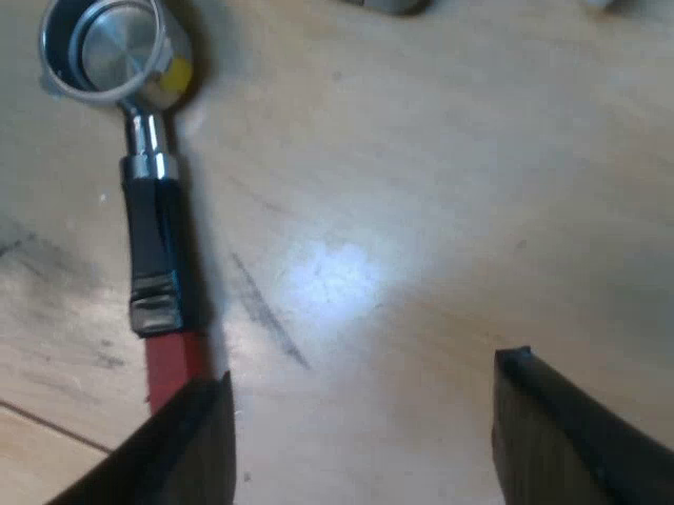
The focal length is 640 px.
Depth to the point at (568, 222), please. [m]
About 0.289 m.

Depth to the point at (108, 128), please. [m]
About 0.318 m.

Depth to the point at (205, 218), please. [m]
About 0.312 m.

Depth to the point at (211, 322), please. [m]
About 0.312 m.

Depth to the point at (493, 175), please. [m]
About 0.294 m.

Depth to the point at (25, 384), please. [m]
About 0.326 m.

